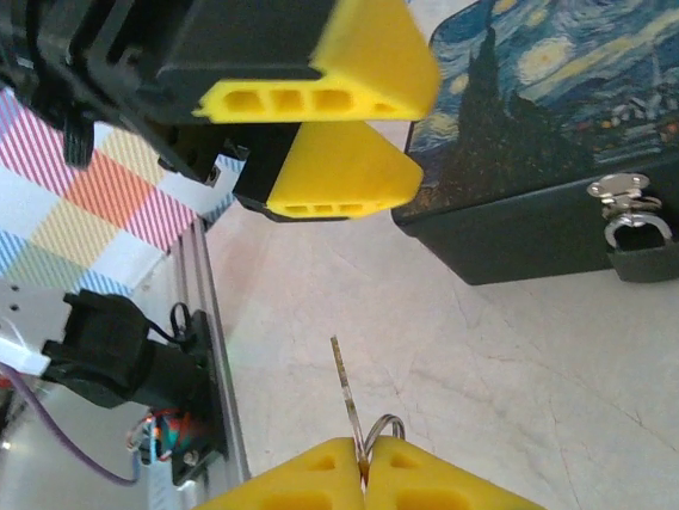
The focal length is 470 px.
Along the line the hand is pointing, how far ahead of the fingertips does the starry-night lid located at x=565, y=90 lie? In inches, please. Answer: 7 inches
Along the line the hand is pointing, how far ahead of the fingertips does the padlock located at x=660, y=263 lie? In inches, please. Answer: 6 inches
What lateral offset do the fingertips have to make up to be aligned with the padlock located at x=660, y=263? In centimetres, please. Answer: 15 centimetres to the right
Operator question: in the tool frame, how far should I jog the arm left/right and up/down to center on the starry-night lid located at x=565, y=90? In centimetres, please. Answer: 10 centimetres to the right, then 6 centimetres up
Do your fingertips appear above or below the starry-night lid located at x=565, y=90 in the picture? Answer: below
